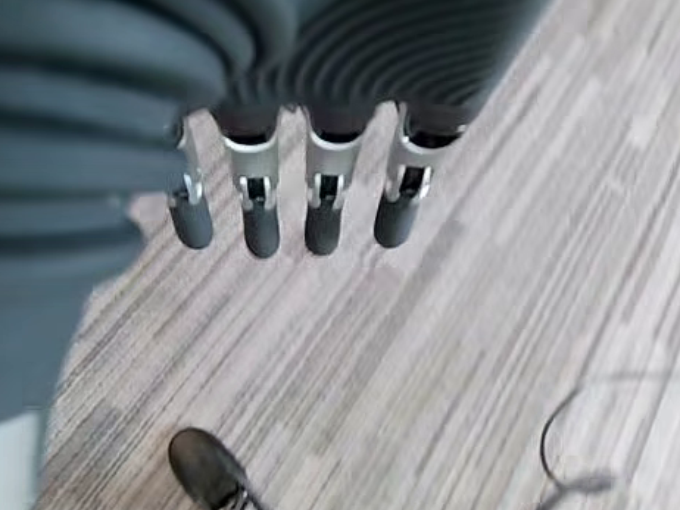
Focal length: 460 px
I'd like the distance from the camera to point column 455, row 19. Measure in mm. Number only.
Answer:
81
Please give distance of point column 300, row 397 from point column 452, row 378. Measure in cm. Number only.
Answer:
22.5
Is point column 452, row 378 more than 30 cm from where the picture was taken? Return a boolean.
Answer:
True
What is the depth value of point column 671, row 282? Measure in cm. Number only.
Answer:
83.2
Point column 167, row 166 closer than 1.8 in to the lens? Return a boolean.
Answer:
False
